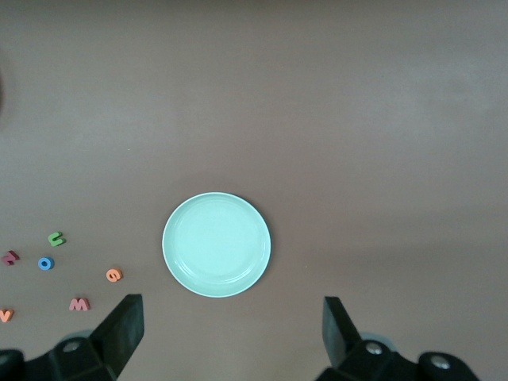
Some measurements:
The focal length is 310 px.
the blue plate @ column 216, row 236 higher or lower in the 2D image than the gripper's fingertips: higher
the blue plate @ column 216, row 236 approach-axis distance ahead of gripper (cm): 41.0
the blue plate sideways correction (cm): 6.0 to the left
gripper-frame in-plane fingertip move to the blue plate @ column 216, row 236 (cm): 6.0 to the left and 7.1 down
